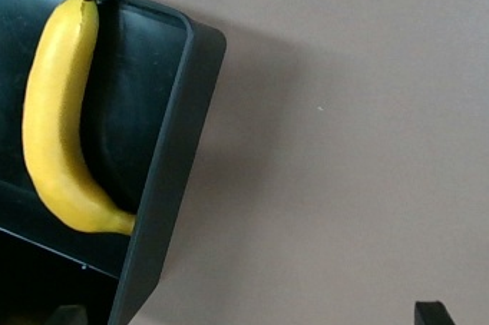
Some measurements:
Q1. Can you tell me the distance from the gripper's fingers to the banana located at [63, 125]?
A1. The separation between the fingertips and the banana located at [63, 125] measures 0.300 metres.

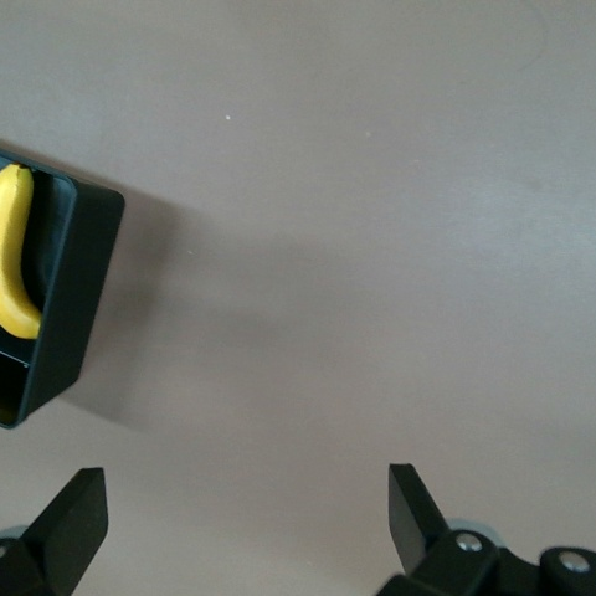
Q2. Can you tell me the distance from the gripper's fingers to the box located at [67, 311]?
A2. The separation between the fingertips and the box located at [67, 311] measures 0.351 metres.

